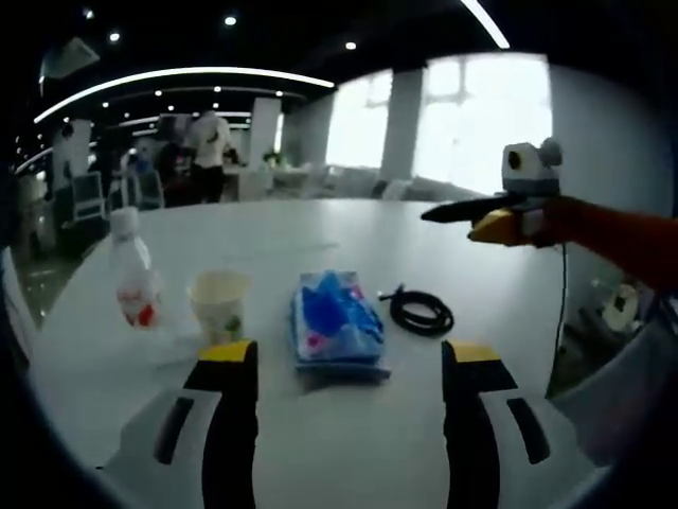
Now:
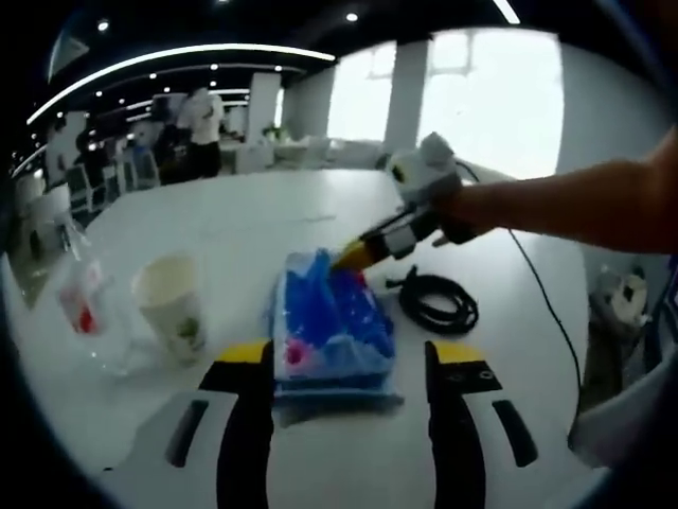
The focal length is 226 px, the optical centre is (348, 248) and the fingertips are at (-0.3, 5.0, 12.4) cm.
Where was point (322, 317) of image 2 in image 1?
[333, 315]
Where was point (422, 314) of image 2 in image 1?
[406, 319]
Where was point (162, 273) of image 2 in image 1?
[213, 281]
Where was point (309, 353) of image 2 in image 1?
[323, 339]
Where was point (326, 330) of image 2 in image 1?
[338, 322]
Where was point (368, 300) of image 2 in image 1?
[365, 308]
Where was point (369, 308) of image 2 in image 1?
[365, 313]
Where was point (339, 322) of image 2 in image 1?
[347, 317]
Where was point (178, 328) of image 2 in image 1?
[226, 323]
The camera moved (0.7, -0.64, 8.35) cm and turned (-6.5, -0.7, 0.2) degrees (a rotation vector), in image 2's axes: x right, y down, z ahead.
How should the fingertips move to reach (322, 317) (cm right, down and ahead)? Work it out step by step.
Match in image 1: (333, 315)
Lens distortion: small
Corrected for the turn = (333, 315) rotated by (6.5, 0.7, -0.2) degrees = (336, 288)
Parallax in y = 288 − 317 = -29 px
Pixels from centre = 288 − 248 = 40 px
Depth = (focal length × move down − pixels from centre × move ahead) / parallax = (226 × (-0.64) − 40 × 8.35) / (-29) = (-144.64 − 334) / (-29) = -478.64 / (-29) = 16.5 cm
Right of the camera ≈ -1.9 cm
Down from the camera ≈ 5.3 cm
Offset = (right, down, depth) − fingertips = (-1.9, 5.3, 16.5) − (-0.3, 5.0, 12.4) = (-1.6, 0.3, 4.1) cm
Is that point where the fingertips would close? no
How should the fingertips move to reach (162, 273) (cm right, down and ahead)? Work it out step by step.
Match in image 1: (213, 281)
Lens distortion: too large to triangulate
Depth ≈ 14.7 cm
Right of the camera ≈ -16.3 cm
Down from the camera ≈ 2.2 cm
Offset = (right, down, depth) − fingertips = (-16.3, 2.2, 14.7) − (-0.3, 5.0, 12.4) = (-16.0, -2.8, 2.3) cm
Is that point where the fingertips would close? no
